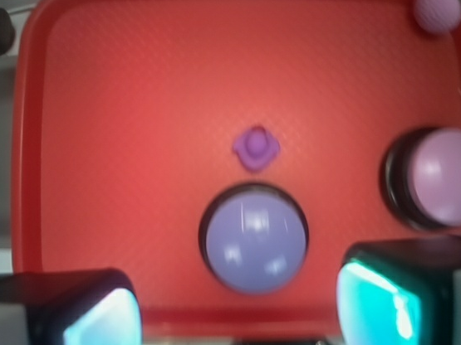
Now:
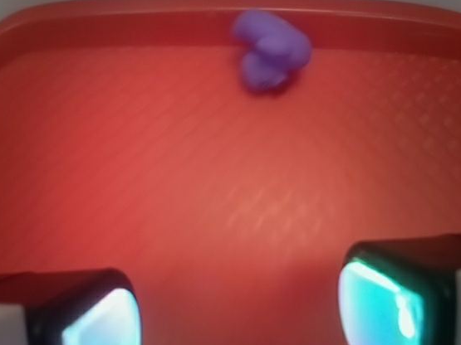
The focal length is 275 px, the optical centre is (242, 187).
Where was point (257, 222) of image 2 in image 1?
[219, 89]
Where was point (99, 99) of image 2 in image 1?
[132, 30]
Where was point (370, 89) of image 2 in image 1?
[277, 20]
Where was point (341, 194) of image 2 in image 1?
[260, 74]
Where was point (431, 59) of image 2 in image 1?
[314, 1]
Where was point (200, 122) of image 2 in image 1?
[188, 41]
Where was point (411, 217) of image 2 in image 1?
[294, 85]
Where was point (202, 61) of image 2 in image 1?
[187, 7]
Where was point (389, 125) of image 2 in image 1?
[286, 39]
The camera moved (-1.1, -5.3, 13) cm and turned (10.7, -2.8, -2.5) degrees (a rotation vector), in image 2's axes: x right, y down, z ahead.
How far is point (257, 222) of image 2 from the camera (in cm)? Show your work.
Same point in image 1: (219, 89)
Lens distortion: small
Corrected for the turn = (219, 89) rotated by (-10.7, 2.8, 2.5) degrees = (236, 143)
Disparity in y = 143 − 222 = -79 px
Pixels from centre = 143 − 187 = -44 px
Depth = (focal length × move down − pixels from centre × move ahead) / disparity = (275 × (-5.3) − (-44) × 13) / (-79) = (-1457.5 − (-572)) / (-79) = -885.5 / (-79) = 11.2 cm
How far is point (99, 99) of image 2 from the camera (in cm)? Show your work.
Same point in image 1: (132, 30)
Lens distortion: too large to triangulate
Estimated depth ≈ 12.7 cm
